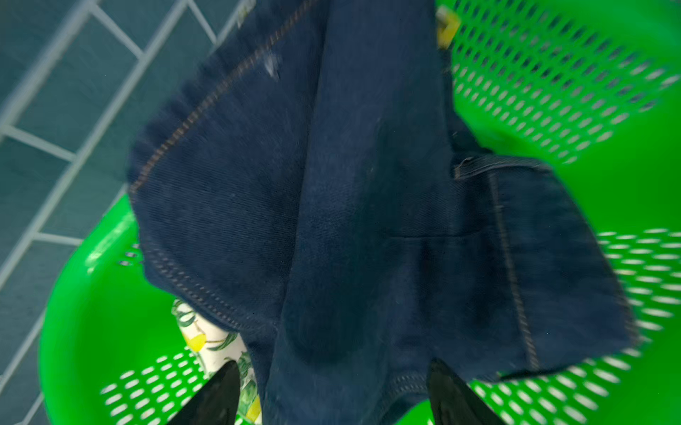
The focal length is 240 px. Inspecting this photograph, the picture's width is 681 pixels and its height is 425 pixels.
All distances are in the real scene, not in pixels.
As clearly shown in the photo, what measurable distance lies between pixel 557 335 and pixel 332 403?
110 millimetres

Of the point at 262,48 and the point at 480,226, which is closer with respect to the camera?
the point at 262,48

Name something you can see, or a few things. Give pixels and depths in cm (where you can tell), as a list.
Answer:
- denim skirt (367, 203): 11.6 cm
- green mesh basket (590, 92)

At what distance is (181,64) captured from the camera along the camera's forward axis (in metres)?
0.219

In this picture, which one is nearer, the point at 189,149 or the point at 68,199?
the point at 189,149

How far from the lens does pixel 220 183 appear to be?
117mm

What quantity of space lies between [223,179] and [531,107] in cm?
21.6

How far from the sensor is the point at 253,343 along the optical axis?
177 millimetres

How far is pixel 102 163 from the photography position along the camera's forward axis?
0.656 feet

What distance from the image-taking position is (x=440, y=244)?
6.15 inches

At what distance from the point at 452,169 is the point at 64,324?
0.278 meters

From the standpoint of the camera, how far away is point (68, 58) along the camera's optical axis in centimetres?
15.9

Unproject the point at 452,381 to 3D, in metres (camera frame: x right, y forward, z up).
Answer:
(0.039, 0.076, -0.045)

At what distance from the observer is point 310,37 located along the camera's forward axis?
0.111 m

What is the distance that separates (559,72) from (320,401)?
0.230 m

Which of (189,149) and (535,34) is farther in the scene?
(535,34)

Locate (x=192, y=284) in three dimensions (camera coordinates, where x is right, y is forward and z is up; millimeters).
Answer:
(-73, 125, -26)

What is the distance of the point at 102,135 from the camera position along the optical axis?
0.629 ft
